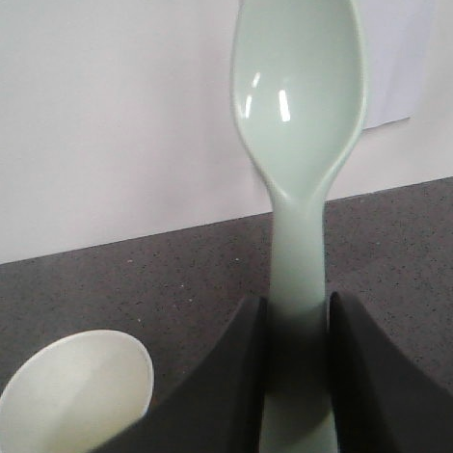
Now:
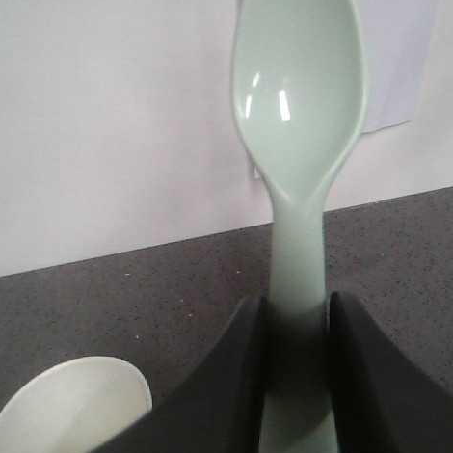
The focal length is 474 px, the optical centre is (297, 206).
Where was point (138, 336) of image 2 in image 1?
[140, 320]
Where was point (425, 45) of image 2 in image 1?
[419, 38]
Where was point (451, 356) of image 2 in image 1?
[443, 338]
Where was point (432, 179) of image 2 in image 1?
[427, 171]
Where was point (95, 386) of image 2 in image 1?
[100, 360]
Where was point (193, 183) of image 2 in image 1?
[193, 172]
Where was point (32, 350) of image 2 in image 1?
[37, 332]
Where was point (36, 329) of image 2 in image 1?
[41, 312]
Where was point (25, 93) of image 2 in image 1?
[31, 82]
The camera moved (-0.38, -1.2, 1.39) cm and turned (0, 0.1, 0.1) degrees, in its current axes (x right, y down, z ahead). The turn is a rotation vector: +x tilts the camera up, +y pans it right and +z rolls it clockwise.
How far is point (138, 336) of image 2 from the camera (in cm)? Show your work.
In image 1: (140, 320)
Lens distortion: small
Without the rotation = (140, 320) rotated by (0, -0.1, -0.1) degrees = (139, 320)
Disparity in y = 320 - 336 = -16 px
Pixels from centre = 320 - 206 = 114 px
Depth = (focal length * move down - pixels from centre * move ahead) / disparity = (474 * (-1.2) - 114 * 1.39) / (-16) = (-568.8 - 158.46) / (-16) = -727.26 / (-16) = 45.5 cm
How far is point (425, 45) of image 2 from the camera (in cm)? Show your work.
In image 1: (419, 38)
Lens distortion: small
Without the rotation = (419, 38) rotated by (0, -0.1, -0.1) degrees = (418, 38)
Disparity in x = 418 - 425 = -7 px, too small to triangulate
Depth by eye ≈ 46.8 cm
